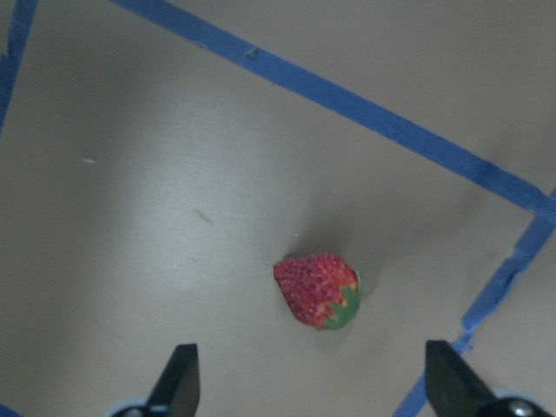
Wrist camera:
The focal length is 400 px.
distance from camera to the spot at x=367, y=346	18.7 cm
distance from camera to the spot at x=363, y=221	17.4 cm
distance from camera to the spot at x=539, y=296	17.1 cm
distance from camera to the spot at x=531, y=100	15.4 cm
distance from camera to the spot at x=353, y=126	16.6 cm
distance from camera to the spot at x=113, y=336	20.6 cm
